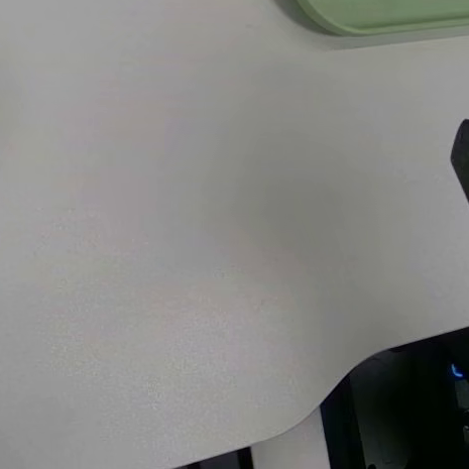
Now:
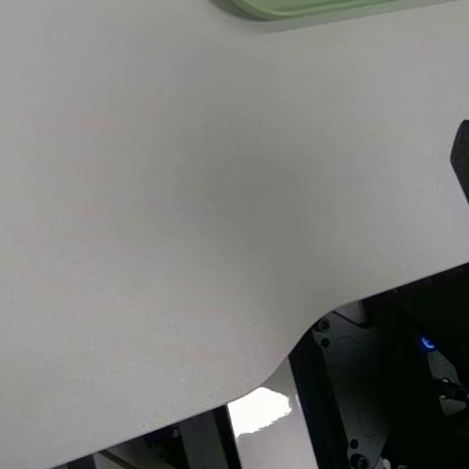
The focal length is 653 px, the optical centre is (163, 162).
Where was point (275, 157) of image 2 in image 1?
[333, 186]
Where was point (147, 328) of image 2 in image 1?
[180, 359]
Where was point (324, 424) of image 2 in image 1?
[342, 449]
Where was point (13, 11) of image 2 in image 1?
[67, 5]
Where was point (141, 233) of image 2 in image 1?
[183, 258]
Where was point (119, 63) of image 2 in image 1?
[176, 70]
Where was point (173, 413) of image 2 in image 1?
[198, 450]
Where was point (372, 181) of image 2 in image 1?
[433, 218]
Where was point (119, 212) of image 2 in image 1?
[162, 234]
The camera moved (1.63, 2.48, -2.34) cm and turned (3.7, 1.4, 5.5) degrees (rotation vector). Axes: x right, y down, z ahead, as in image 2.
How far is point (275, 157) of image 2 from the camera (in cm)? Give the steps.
Match in image 1: (333, 186)
Lens distortion: small
Corrected for the turn = (333, 186) rotated by (-3.7, -1.4, -5.5) degrees = (320, 212)
Shift in y = 212 − 157 = 55 px
Pixels from centre = 212 − 162 = 50 px
Depth = (focal length × move down − pixels from centre × move ahead) ÷ shift = (653 × 2.48 − 50 × (-2.34)) ÷ 55 = (1619.44 − (-117)) ÷ 55 = 1736.44 ÷ 55 = 31.6 cm
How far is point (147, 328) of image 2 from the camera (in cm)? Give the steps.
Match in image 1: (180, 359)
Lens distortion: small
Corrected for the turn = (180, 359) rotated by (-3.7, -1.4, -5.5) degrees = (186, 404)
Shift in y = 404 − 328 = 76 px
Pixels from centre = 404 − 162 = 242 px
Depth = (focal length × move down − pixels from centre × move ahead) ÷ shift = (653 × 2.48 − 242 × (-2.34)) ÷ 76 = (1619.44 − (-566.28)) ÷ 76 = 2185.72 ÷ 76 = 28.8 cm
